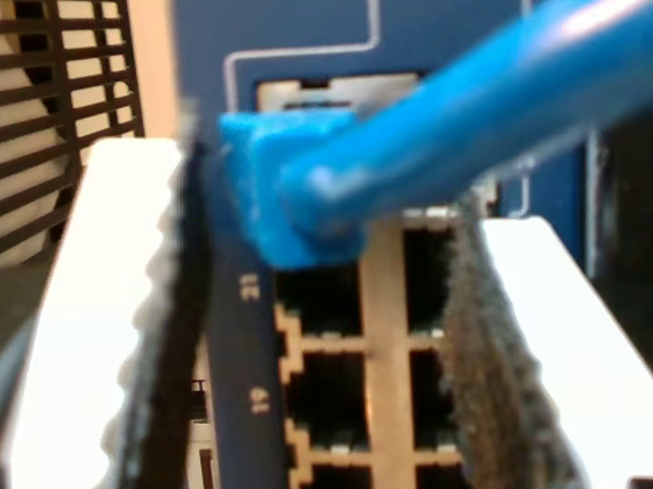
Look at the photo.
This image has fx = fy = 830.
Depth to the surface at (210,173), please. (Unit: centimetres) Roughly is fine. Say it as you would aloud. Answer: nine centimetres
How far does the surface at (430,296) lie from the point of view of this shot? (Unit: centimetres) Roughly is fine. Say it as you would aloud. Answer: nine centimetres
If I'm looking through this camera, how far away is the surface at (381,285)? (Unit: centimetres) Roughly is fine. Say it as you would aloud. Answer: nine centimetres
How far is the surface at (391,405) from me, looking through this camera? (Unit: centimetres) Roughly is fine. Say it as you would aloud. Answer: nine centimetres
